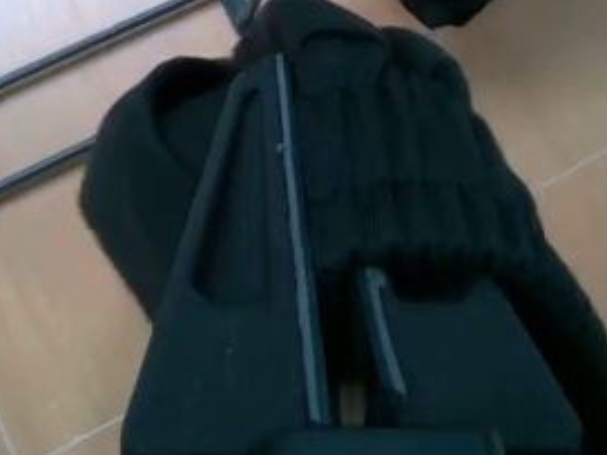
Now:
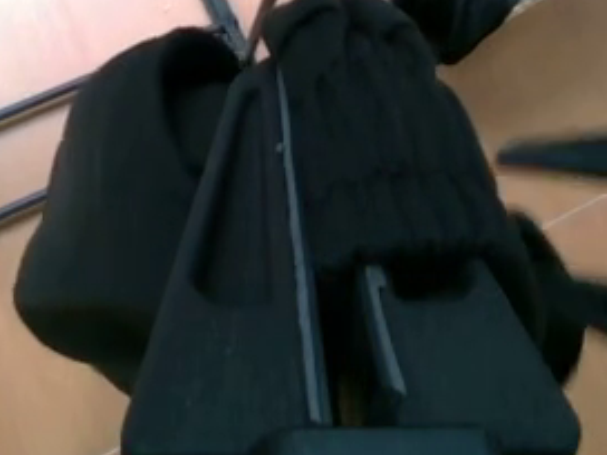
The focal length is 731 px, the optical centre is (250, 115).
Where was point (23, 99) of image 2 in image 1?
[18, 68]
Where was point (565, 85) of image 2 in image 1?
[575, 36]
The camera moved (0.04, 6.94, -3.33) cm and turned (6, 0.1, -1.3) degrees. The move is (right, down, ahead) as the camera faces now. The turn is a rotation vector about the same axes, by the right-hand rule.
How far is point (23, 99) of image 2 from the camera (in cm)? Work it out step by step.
Same point in image 1: (18, 68)
Lens distortion: small
Corrected for the turn = (18, 68) rotated by (-6, -0.1, 1.3) degrees = (17, 139)
Parallax in y = 139 − 99 = 40 px
Pixels from centre = 139 − 115 = 24 px
Depth = (focal length × move down − pixels from centre × move ahead) ÷ parallax = (731 × 6.94 − 24 × (-3.33)) ÷ 40 = (5073.14 − (-79.92)) ÷ 40 = 5153.06 ÷ 40 = 128.8 cm
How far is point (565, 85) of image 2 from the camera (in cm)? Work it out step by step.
Same point in image 1: (575, 36)
Lens distortion: small
Corrected for the turn = (575, 36) rotated by (-6, -0.1, 1.3) degrees = (573, 120)
Parallax in y = 120 − 85 = 35 px
Pixels from centre = 120 − 115 = 5 px
Depth = (focal length × move down − pixels from centre × move ahead) ÷ parallax = (731 × 6.94 − 5 × (-3.33)) ÷ 35 = (5073.14 − (-16.65)) ÷ 35 = 5089.79 ÷ 35 = 145.4 cm
